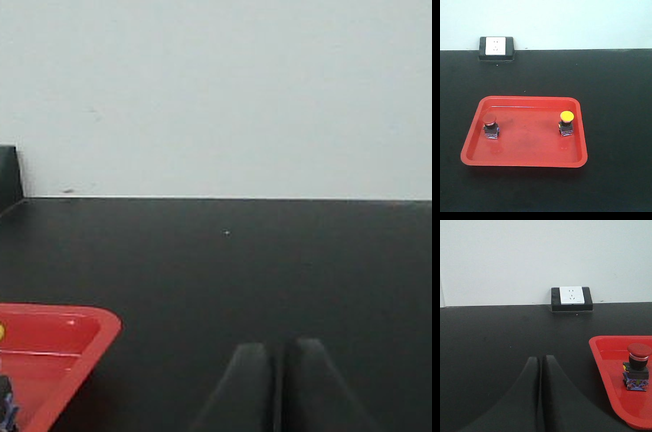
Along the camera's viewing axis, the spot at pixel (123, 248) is 75.1 cm out.
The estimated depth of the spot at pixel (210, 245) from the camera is 74.7 cm.
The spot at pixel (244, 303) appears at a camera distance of 61.2 cm.
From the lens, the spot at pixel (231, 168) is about 89.9 cm away.
